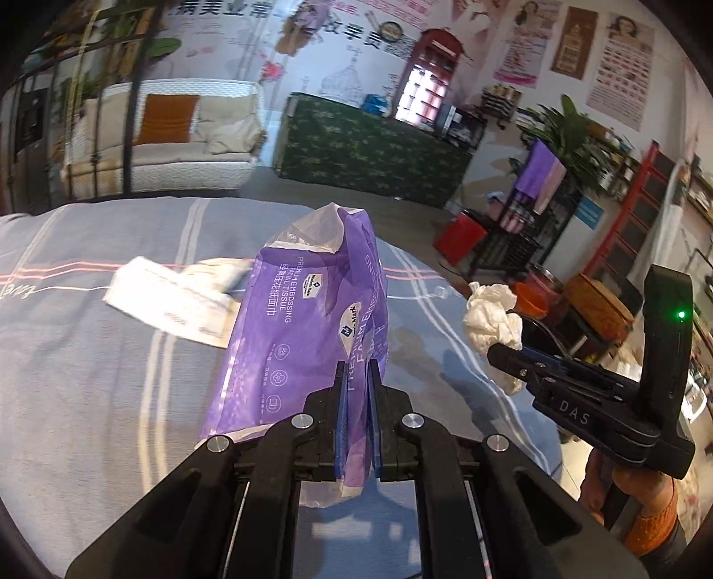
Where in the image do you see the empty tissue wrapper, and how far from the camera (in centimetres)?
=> (308, 321), 15.9 centimeters
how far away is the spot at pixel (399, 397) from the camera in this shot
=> 9.0 centimeters
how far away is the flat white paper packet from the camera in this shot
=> 20.7 centimeters
